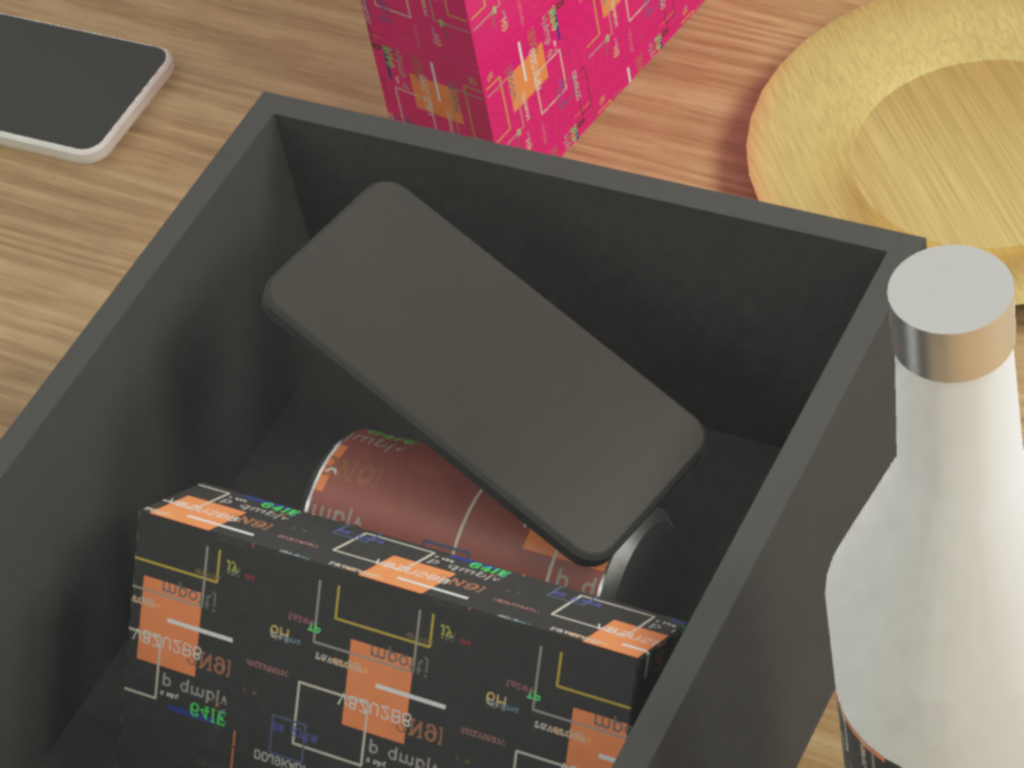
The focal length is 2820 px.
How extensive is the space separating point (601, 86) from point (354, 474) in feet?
0.894

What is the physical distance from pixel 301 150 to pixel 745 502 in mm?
209

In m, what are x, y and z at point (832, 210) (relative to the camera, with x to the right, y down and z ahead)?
(0.127, -0.069, 1.116)

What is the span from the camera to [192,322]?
3.349ft

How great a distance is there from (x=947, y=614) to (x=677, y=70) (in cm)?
51.9

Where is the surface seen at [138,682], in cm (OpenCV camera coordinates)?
(-12.6, 10.1, 95.1)

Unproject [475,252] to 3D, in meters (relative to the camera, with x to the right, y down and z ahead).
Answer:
(-0.013, -0.045, 0.975)

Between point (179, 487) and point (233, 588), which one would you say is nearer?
point (233, 588)

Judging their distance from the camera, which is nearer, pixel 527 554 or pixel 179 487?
pixel 527 554

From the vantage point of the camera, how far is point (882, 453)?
3.139ft

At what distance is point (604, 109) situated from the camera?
119.2 centimetres

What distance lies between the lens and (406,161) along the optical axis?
1.023 meters

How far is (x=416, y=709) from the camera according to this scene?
903 millimetres

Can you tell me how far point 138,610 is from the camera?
0.944 meters

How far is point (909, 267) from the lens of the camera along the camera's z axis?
2.238ft

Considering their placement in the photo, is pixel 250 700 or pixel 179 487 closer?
pixel 250 700

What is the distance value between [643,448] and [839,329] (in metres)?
0.086

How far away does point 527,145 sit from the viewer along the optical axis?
3.776ft

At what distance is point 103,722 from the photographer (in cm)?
100.6

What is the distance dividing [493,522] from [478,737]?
90mm

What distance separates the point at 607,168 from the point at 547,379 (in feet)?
0.277
